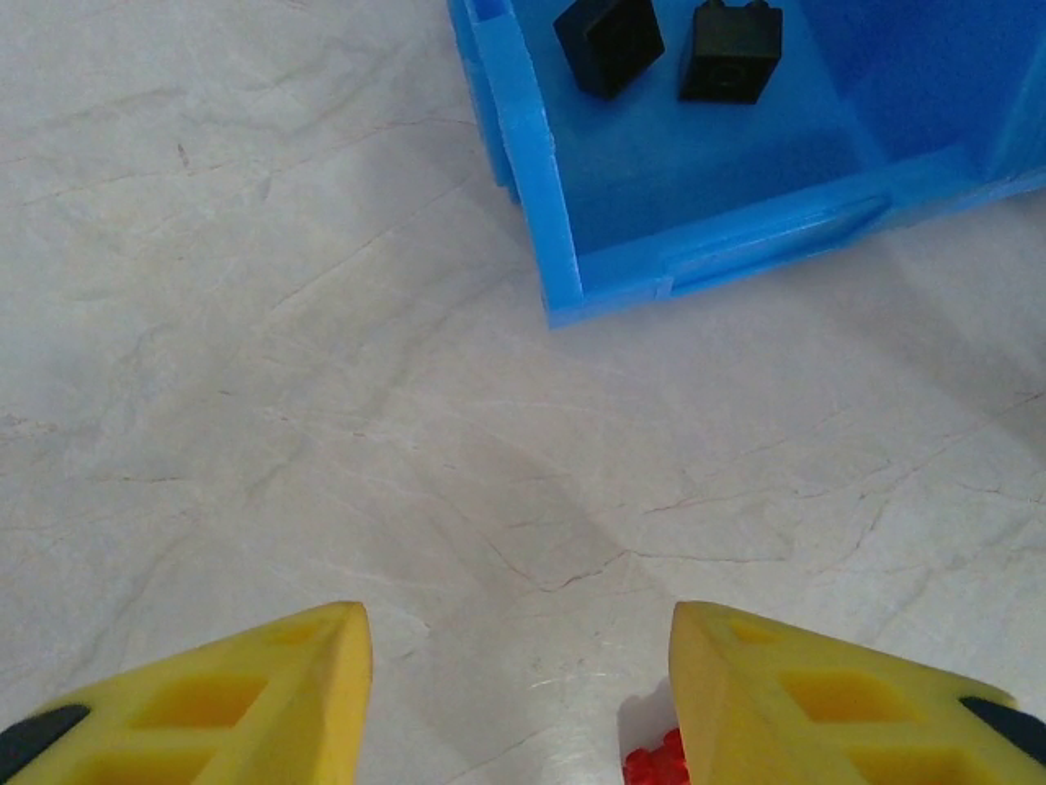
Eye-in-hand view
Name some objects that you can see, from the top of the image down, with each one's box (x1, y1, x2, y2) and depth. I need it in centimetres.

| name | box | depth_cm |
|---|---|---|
| blue plastic bin | [449, 0, 1046, 325] | 24.0 |
| black toy brick | [554, 0, 665, 100] | 24.0 |
| black toy brick | [678, 0, 783, 105] | 23.1 |

